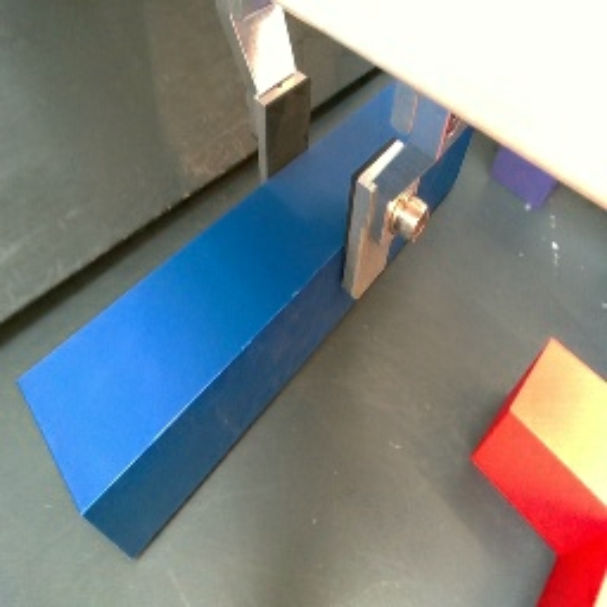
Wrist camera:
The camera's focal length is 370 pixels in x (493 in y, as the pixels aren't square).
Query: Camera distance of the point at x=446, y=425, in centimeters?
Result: 14.0 centimeters
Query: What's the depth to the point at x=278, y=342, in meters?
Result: 0.142 meters
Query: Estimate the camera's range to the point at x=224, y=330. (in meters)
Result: 0.126 meters
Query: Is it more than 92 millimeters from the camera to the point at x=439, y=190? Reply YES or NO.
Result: YES
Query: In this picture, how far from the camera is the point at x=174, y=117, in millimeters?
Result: 179 millimeters
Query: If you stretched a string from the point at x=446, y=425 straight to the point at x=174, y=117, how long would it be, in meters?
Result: 0.160 meters
